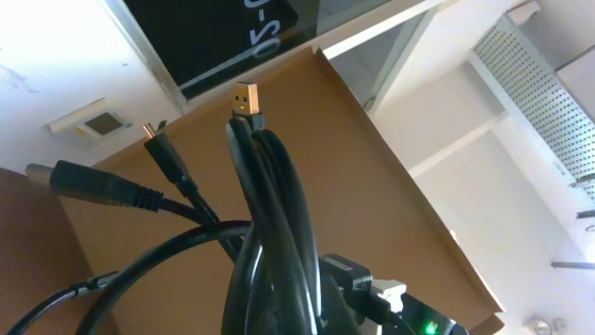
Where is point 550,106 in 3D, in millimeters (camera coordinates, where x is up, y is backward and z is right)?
(318, -1720, 1311)

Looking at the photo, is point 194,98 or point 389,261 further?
point 194,98

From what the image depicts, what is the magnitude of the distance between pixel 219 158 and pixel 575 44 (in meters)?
1.796

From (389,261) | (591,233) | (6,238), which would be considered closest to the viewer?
(6,238)

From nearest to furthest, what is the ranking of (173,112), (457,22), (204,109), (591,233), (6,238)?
(6,238) → (173,112) → (204,109) → (457,22) → (591,233)

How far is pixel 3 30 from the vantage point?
1.648 ft

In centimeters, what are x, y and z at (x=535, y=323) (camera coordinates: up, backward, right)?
(-100.7, -213.4, 153.5)

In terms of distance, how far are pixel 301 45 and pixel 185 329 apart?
0.851 meters

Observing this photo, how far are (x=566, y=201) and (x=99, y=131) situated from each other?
250.3 cm

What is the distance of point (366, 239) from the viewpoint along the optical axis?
2.832 ft

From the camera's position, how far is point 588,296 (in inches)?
85.97

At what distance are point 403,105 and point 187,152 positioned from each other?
1630mm

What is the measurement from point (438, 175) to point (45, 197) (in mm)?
2185

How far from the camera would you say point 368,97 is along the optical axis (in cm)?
201.2

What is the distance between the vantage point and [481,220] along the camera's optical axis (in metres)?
2.292

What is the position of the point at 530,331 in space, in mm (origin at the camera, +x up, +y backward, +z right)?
(-1057, -2139, 1503)

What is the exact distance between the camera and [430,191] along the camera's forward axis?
2.328m

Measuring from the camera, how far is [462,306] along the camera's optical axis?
0.801 meters

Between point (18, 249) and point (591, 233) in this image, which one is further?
point (591, 233)

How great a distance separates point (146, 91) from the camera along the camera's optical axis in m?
0.786

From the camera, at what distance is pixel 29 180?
819mm

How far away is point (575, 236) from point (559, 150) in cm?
77.4

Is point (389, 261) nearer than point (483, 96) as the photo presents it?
Yes
